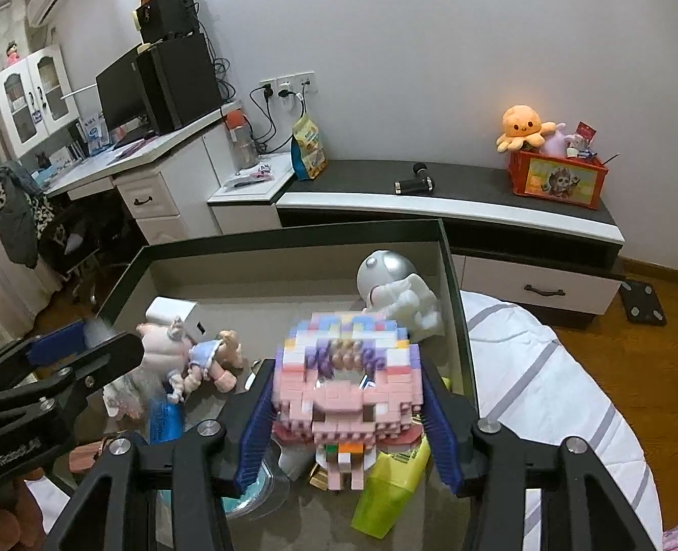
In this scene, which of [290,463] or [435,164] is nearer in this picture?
[290,463]

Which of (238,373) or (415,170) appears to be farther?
(415,170)

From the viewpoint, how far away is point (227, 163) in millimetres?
1204

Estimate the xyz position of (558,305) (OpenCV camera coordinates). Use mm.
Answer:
(775, 98, 916)

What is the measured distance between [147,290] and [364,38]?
43.00 inches

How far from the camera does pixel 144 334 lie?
19.6 cm

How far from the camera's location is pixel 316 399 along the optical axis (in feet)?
0.31

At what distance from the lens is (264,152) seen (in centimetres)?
133.3

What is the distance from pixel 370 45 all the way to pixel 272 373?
117.9 cm

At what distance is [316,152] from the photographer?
1.15m

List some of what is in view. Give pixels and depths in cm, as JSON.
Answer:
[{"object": "yellow-green bottle", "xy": [393, 490], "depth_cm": 12.9}]

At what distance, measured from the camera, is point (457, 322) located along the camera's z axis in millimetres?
168

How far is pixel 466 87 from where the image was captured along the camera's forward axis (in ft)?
2.96

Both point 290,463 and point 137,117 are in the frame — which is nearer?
point 290,463

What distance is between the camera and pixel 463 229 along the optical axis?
903 millimetres

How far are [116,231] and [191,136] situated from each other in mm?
936

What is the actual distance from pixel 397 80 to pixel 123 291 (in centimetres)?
110.1

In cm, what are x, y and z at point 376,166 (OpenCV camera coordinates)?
(14.2, -42.0, 116.1)
